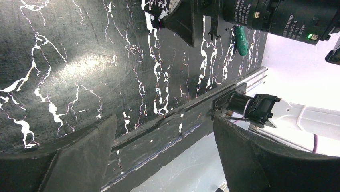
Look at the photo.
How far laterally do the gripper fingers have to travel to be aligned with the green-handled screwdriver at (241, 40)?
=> 0.201 m to the right.
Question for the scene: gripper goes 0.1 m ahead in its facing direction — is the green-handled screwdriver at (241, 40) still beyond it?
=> Yes.
